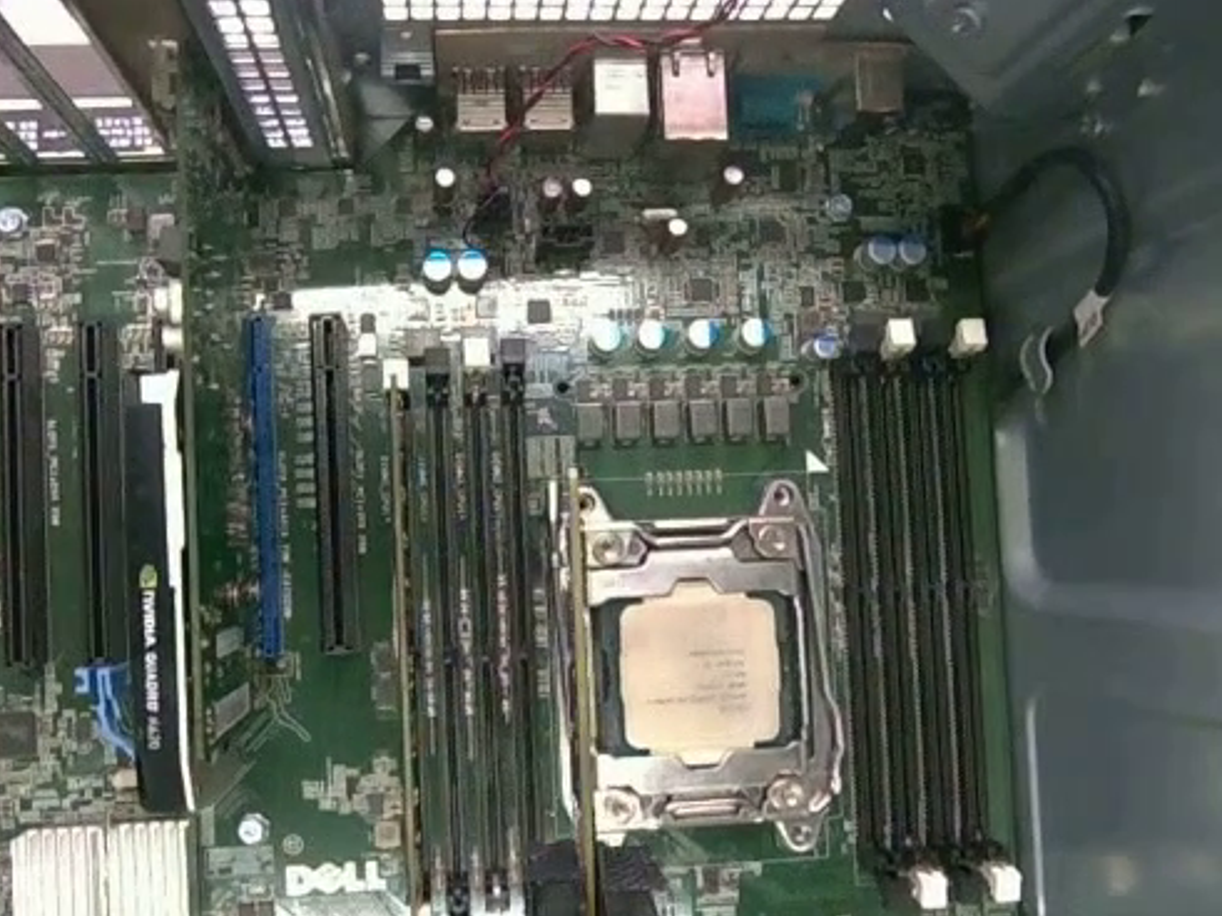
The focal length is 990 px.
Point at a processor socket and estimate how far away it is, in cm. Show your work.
Pixel: (700, 668)
Edge pixels: (692, 519), (721, 823)
Apparent size = √((721 - 692)² + (823 - 519)²) = 305 px
Actual size ≈ 8.3 cm
Distance = focal length × actual size / apparent size = 990 × 8.3 / 305 = 26.9 cm
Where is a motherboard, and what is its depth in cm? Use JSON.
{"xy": [357, 299], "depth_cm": 27.0}
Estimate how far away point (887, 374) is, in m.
0.275
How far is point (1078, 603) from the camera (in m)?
0.252
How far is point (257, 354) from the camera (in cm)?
25.7
